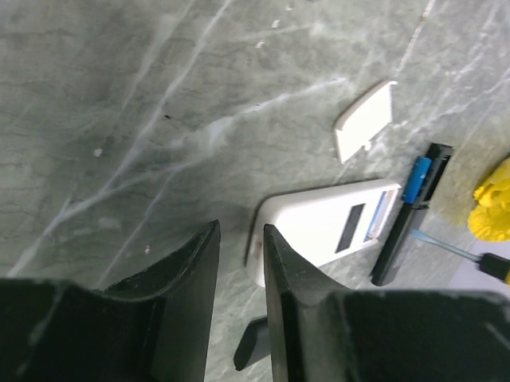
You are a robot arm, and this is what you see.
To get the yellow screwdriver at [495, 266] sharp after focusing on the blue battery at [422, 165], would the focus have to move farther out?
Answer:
No
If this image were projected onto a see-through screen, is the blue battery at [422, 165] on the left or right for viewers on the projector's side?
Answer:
Right
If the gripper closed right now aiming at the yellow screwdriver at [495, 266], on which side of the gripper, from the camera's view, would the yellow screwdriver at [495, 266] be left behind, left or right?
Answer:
Right
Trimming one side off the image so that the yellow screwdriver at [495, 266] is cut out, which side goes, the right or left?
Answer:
Right
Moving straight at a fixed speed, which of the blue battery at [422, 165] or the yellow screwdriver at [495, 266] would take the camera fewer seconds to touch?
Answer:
The yellow screwdriver
